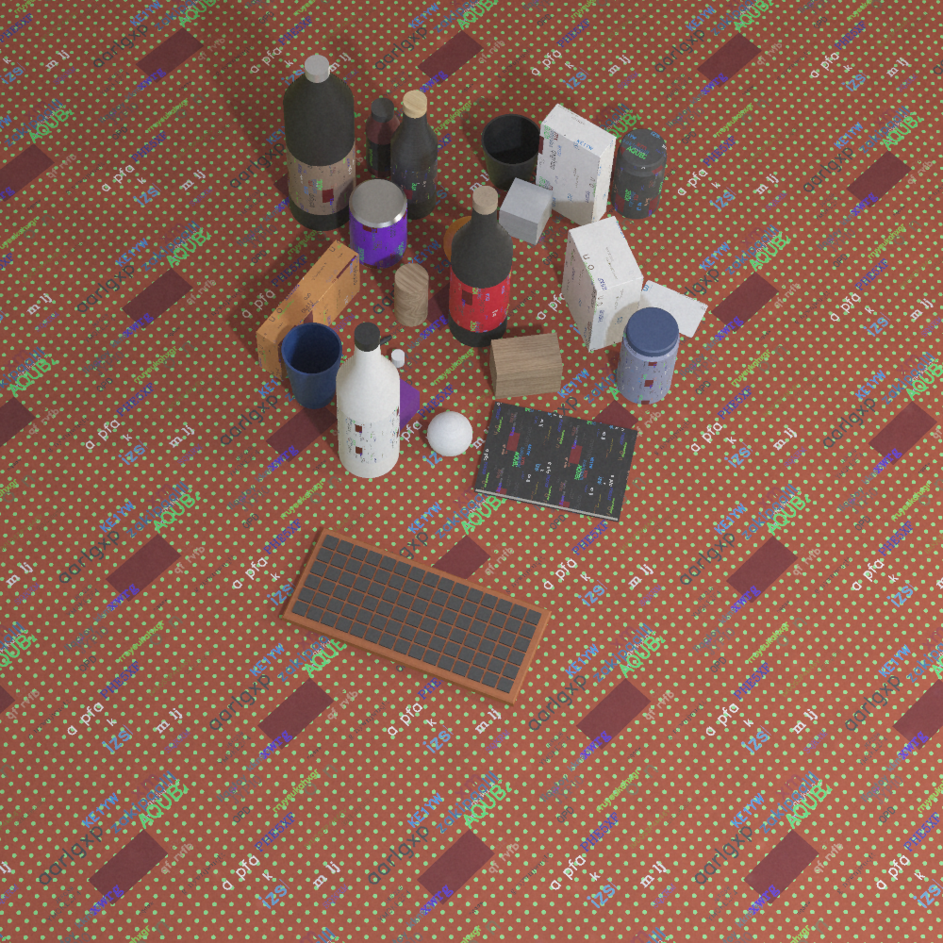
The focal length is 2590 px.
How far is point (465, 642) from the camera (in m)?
3.124
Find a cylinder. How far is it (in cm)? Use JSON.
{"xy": [411, 294], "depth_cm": 326.1}
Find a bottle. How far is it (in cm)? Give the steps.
Pixel: (320, 146)
Edges: (286, 143), (353, 142)
Span in the image = √((353 - 286)² + (143 - 142)²) = 67 px
True span ≈ 8.5 cm
Depth = focal length · true span / span in the image = 2590 · 8.5 / 67 = 328.6 cm
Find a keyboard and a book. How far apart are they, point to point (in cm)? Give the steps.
Keyboard: at (417, 616), depth ≈ 313.8 cm
Book: at (556, 461), depth ≈ 324.2 cm
Offset across the image ≈ 25.5 cm
Depth offset = 324.2 - 313.8 = 10.4 cm
Straight-line distance = √(offset across the image² + depth offset²) = √(25.5² + 10.4²) = 27.5 cm
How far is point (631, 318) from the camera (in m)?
3.191
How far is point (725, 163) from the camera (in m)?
3.459
